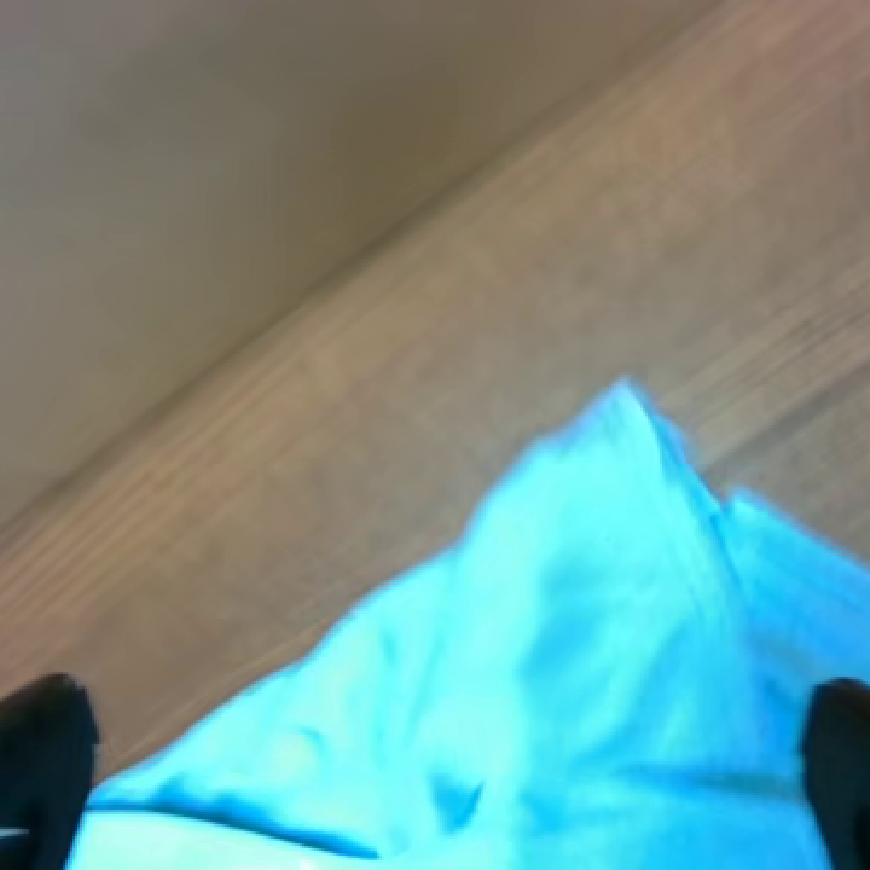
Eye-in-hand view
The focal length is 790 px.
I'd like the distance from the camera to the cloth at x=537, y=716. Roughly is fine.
29 centimeters.
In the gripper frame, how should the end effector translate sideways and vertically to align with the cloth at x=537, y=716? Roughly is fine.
3 centimeters to the right; 15 centimeters down.
